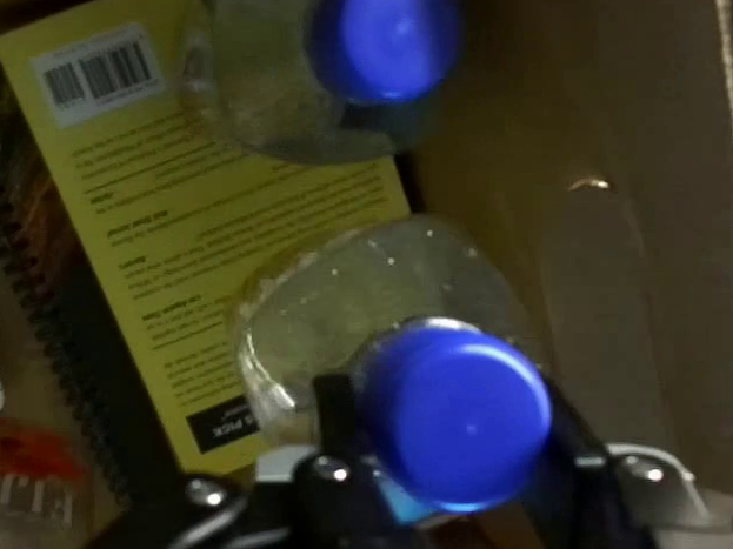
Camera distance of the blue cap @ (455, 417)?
14.7 centimetres
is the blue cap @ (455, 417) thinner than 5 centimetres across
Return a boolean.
True
